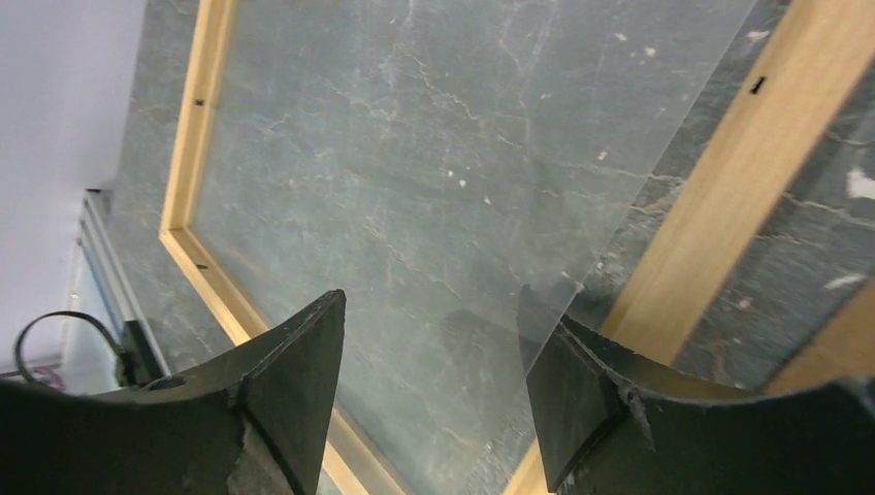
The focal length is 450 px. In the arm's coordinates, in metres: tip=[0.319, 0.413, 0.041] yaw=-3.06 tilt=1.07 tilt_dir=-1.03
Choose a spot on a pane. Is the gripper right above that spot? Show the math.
Pane: pixel (442, 133)
Spot straight below the gripper: (480, 293)
Error right in the image ≈ -0.018 m
Error up in the image ≈ 0.065 m
Image right, in the arm's axes = (cos(yaw), sin(yaw)) = (cos(-3.06), sin(-3.06)) = (-0.997, -0.082)
Image up, in the arm's axes = (-sin(yaw), cos(yaw)) = (0.082, -0.997)
Move = error right · image right + error up · image up = -0.018 · (-0.997, -0.082) + 0.065 · (0.082, -0.997) = (0.023, -0.063) m
New position = tip + move = (0.319, 0.413) + (0.023, -0.063) = (0.342, 0.350) m
Distance to move = √(0.023² + (-0.063)²) = 0.067 m
Lined up (within 0.02 m)? 0.067 ≥ 0.02, so no
